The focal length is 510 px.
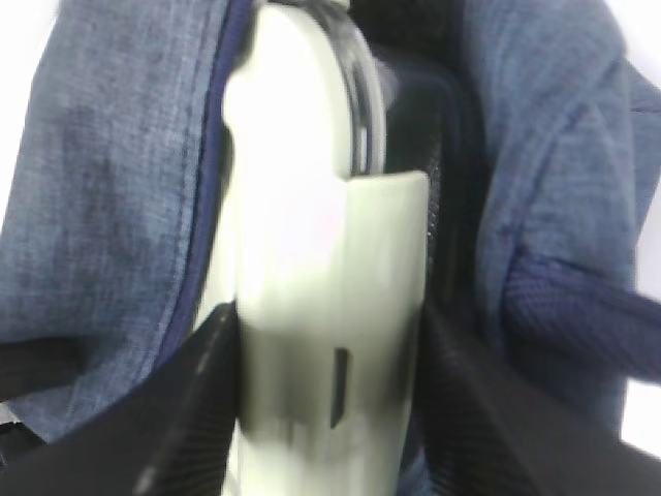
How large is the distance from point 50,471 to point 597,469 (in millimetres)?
64

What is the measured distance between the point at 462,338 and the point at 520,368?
0.030 meters

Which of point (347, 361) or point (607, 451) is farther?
point (347, 361)

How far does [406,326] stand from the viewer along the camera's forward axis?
0.101 meters

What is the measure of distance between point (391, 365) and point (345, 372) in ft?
0.034

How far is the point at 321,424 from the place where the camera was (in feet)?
0.322

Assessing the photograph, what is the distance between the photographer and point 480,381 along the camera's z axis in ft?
0.271

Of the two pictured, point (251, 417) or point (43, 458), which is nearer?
point (43, 458)

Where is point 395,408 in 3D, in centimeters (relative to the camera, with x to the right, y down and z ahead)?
(1.3, 3.7, 10.4)

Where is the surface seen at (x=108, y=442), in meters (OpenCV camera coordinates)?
(-0.029, 0.028, 0.067)

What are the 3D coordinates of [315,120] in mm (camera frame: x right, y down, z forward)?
(-3, -19, 88)

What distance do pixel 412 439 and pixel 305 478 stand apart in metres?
0.028

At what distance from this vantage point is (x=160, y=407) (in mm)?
76

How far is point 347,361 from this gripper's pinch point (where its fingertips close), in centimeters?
2.7

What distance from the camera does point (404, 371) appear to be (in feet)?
0.342

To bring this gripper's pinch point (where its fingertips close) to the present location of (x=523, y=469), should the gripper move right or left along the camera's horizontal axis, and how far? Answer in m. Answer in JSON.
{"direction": "right", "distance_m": 0.023}

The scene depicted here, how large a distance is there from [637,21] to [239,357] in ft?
0.819

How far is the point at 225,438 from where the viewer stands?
9.7 centimetres

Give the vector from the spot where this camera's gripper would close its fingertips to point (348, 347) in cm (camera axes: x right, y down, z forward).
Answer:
(0.4, -0.4, -2.7)

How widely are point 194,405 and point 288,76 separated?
0.057 meters

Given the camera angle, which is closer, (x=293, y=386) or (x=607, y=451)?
(x=607, y=451)

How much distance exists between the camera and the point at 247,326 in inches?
3.95

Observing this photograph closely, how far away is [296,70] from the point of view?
0.294 ft

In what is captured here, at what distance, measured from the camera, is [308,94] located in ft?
0.291
